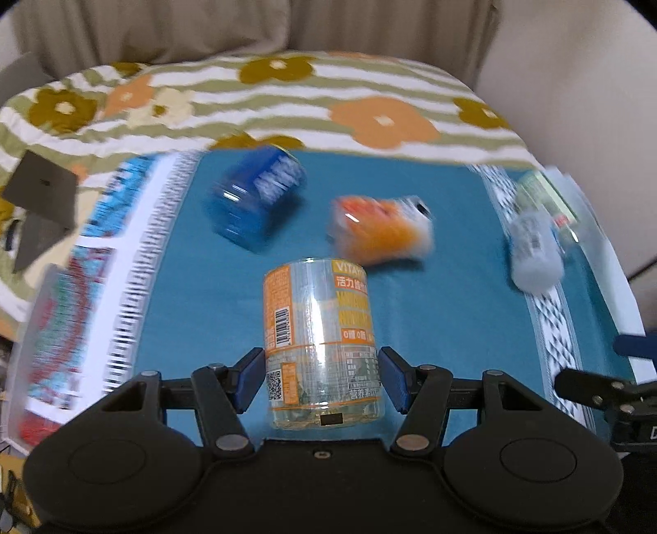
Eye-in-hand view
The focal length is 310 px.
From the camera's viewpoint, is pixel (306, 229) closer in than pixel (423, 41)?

yes

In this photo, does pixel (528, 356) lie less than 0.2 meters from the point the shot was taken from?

no

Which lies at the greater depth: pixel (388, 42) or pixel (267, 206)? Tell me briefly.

It would be pixel (388, 42).

